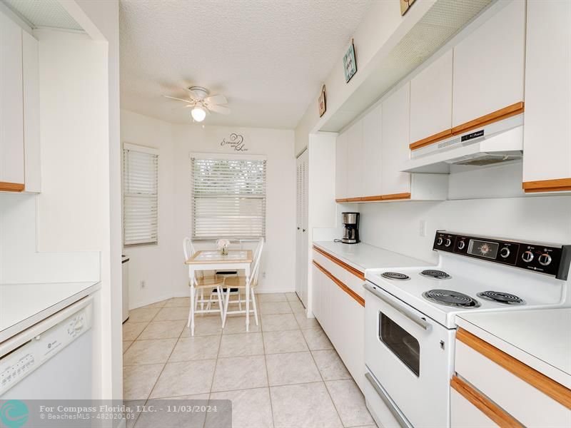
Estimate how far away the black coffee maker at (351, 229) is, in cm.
288.7
